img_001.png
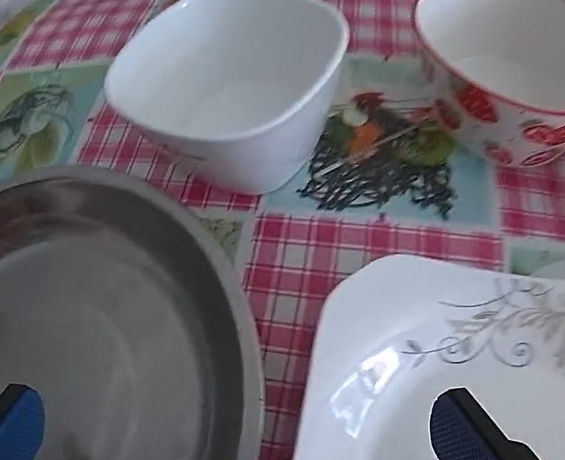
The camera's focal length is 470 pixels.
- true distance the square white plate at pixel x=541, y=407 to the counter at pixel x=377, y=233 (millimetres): 112
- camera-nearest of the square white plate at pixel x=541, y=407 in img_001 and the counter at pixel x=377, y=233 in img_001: square white plate
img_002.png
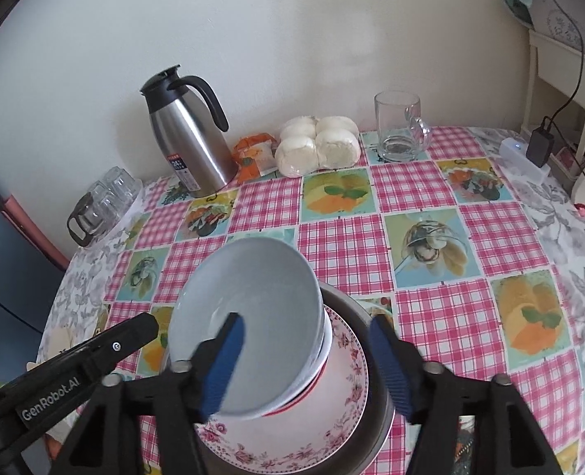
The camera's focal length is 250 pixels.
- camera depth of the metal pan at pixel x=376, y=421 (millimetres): 152
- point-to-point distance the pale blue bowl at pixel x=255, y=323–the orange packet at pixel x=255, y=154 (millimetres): 385
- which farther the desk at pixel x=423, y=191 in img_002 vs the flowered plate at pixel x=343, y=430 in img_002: desk
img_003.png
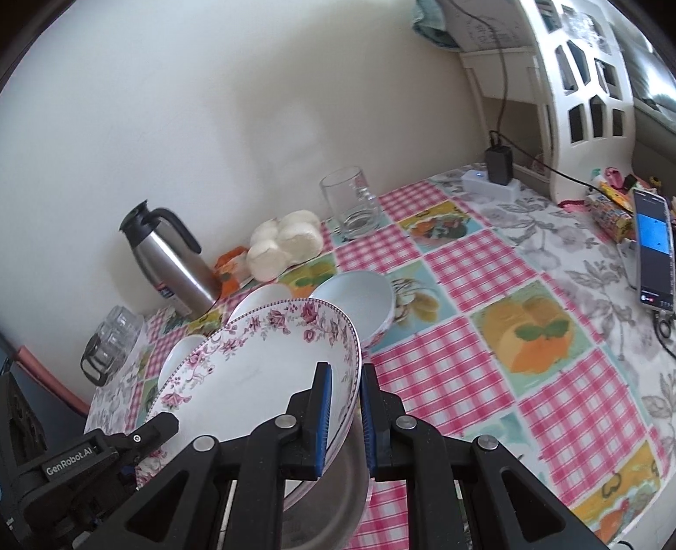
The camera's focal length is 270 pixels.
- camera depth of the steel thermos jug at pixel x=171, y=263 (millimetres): 467
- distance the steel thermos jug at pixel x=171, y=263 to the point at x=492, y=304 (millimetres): 556
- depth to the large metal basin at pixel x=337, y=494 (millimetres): 175
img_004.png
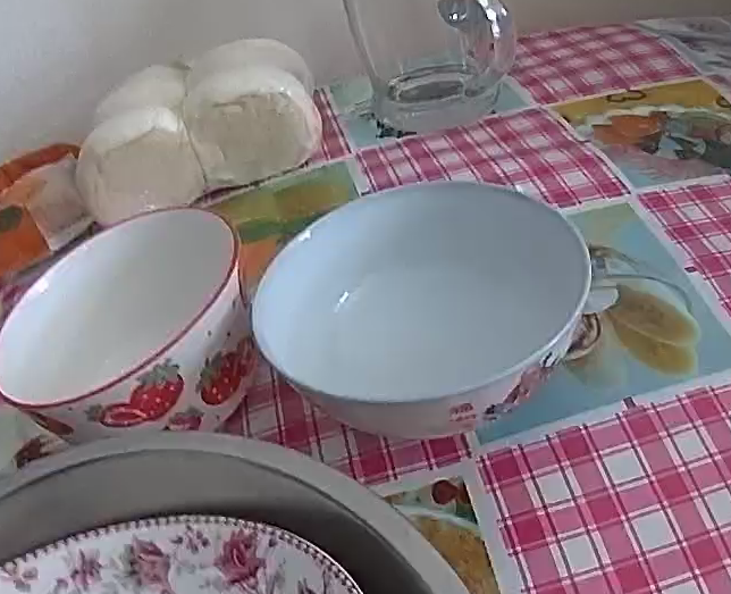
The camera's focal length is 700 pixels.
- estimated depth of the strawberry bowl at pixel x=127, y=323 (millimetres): 315
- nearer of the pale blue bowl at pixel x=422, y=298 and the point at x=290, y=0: pale blue bowl at pixel x=422, y=298
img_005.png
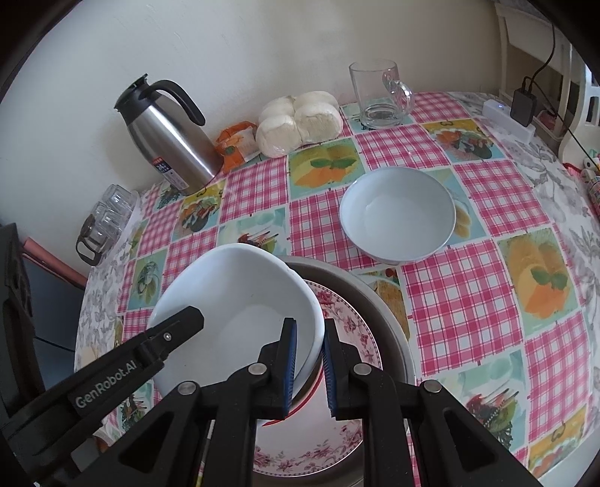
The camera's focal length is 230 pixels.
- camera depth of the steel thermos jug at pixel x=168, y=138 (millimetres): 324
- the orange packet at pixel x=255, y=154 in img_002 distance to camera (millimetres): 473
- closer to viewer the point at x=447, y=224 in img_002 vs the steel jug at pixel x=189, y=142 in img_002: point at x=447, y=224 in img_002
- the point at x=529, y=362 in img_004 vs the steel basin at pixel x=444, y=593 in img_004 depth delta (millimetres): 52
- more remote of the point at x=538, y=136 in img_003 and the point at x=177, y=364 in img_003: point at x=538, y=136 in img_003
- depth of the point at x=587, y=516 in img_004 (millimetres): 211
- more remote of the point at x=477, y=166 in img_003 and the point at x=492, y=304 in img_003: point at x=477, y=166 in img_003
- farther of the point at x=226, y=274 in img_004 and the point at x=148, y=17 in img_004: point at x=148, y=17 in img_004
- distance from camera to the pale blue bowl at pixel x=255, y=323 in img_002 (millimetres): 159
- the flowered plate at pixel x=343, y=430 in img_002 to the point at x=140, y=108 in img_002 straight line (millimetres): 757
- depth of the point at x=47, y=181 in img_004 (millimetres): 449
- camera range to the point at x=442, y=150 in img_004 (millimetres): 408
